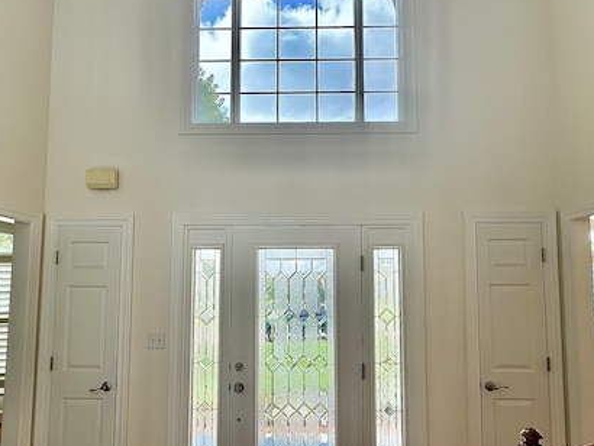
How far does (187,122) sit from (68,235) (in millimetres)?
1222

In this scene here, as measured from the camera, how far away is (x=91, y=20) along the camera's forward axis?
3.83m

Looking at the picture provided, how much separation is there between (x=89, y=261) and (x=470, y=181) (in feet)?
9.43

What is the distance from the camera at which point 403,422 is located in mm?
3341

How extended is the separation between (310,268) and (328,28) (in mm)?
1922

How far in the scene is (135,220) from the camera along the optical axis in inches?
141

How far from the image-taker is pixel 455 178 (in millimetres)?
3607

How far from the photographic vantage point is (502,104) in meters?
3.68

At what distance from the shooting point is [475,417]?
3.31m

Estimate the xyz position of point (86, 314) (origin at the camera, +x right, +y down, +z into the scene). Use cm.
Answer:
(-155, 68, 349)

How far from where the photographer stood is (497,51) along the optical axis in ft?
12.3

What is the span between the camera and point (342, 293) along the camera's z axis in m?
3.50

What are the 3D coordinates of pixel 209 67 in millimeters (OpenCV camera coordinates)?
(-693, -1221, 3913)

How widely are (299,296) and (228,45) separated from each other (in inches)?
81.3

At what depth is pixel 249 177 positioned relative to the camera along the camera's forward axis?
364 cm

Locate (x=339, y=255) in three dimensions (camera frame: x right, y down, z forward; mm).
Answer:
(313, 245, 3538)

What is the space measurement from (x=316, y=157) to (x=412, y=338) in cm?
150

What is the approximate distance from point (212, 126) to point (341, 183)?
1060 mm
